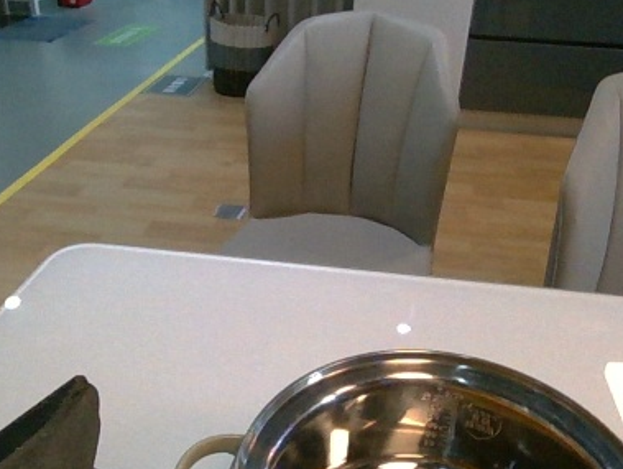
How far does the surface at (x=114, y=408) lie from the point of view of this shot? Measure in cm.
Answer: Around 60.0 centimetres.
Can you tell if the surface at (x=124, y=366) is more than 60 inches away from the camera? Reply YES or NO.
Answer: NO.
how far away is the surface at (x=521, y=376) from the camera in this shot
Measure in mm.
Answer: Around 439 millimetres.
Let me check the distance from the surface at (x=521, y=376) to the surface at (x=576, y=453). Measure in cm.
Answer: Around 6.1 centimetres.
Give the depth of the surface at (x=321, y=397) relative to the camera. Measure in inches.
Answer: Around 16.5 inches.
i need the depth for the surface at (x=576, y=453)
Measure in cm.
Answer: Around 39.7 centimetres.
